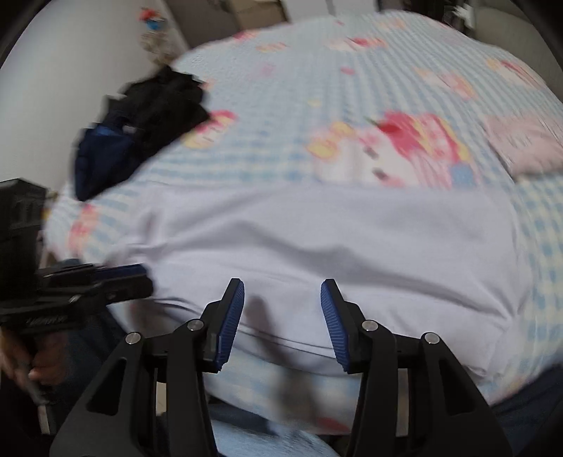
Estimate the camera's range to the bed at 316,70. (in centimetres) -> 37.9
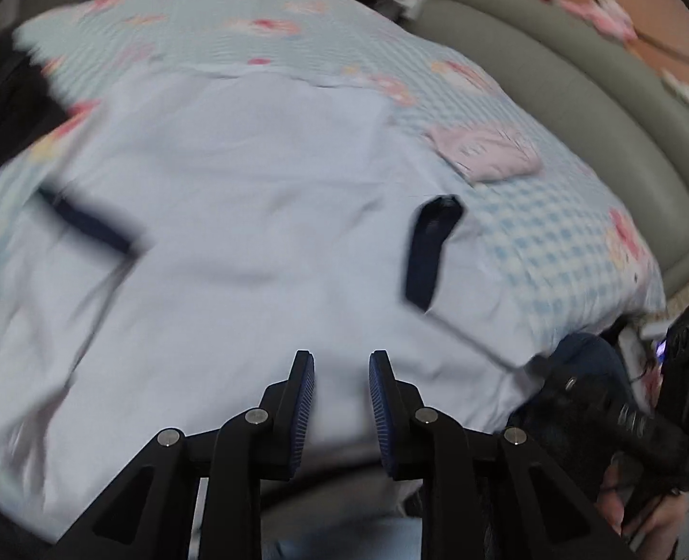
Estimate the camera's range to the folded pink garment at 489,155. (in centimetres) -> 37.3
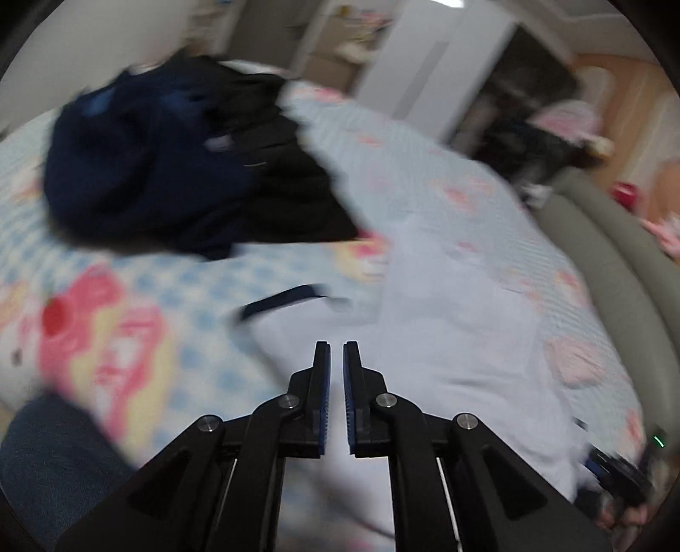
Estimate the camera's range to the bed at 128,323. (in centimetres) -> 12.4
